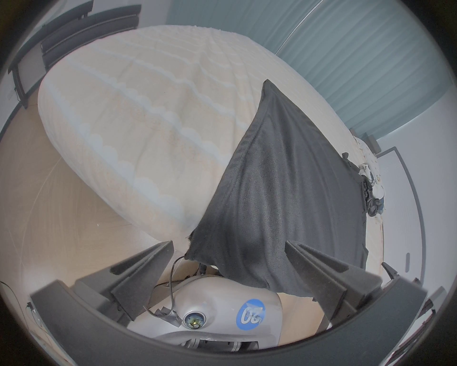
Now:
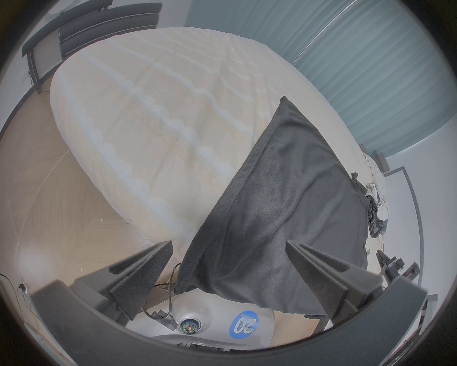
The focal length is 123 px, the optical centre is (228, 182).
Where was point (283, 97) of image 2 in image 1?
[266, 80]
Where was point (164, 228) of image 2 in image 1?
[151, 207]
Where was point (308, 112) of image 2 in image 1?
[292, 96]
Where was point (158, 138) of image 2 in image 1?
[141, 123]
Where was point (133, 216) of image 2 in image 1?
[121, 199]
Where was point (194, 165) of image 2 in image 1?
[177, 145]
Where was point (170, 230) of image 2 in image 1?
[157, 208]
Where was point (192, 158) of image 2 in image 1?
[175, 138]
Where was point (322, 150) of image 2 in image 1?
[308, 130]
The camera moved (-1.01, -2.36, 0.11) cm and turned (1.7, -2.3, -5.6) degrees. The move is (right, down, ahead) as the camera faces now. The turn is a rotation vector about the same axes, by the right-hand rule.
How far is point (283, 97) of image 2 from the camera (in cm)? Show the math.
Match in image 1: (266, 80)
Lens distortion: too large to triangulate
Depth by eye ≈ 26.0 cm
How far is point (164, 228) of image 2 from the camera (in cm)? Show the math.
Match in image 1: (151, 207)
Lens distortion: too large to triangulate
Depth by eye ≈ 10.5 cm
